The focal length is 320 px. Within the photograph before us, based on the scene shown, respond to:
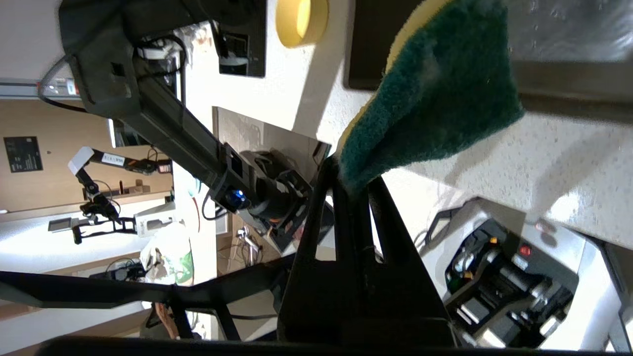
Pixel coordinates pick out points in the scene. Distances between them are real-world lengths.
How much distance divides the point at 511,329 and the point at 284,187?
0.929m

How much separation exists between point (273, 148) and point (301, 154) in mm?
338

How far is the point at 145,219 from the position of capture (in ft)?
5.915

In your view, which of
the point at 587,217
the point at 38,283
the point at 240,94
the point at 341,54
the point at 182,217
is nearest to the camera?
the point at 38,283

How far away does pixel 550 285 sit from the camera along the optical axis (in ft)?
2.980

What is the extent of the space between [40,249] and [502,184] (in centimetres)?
353.5

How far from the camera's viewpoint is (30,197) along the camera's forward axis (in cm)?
266.1

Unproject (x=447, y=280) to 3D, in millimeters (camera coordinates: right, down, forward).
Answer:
(460, 355, 1117)

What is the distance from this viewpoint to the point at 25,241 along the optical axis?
2659 mm

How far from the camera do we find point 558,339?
0.868 m

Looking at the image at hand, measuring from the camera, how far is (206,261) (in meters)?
1.462

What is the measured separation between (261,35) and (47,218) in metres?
3.049

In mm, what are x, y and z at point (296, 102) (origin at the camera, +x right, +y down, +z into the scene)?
(-40, -158, 653)

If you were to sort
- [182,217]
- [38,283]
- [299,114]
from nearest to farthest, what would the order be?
[38,283] < [299,114] < [182,217]

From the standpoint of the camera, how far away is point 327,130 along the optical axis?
585 mm

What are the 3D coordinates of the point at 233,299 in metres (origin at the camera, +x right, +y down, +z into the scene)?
(-0.086, 0.125, 0.332)

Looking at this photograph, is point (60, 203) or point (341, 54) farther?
point (60, 203)

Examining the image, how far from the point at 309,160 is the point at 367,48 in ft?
5.220

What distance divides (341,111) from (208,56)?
0.667m

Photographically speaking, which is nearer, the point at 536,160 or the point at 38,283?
the point at 38,283

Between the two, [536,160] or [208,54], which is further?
[208,54]

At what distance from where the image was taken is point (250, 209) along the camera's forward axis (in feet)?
2.171

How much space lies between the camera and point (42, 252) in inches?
106.97
